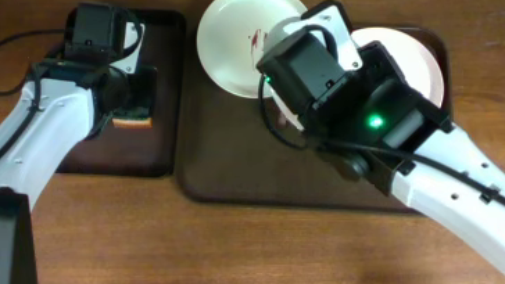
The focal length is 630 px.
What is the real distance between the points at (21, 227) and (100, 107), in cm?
22.3
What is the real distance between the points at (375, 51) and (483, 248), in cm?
23.5
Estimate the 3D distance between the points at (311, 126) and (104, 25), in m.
0.271
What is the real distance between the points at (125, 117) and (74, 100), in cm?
22.4
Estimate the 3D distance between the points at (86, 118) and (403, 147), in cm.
30.8
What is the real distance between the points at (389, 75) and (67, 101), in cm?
31.9
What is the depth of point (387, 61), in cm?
64.1
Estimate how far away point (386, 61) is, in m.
0.641
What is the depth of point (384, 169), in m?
0.486
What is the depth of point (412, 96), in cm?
50.5
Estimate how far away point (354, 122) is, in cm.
50.5
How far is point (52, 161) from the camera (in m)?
0.561
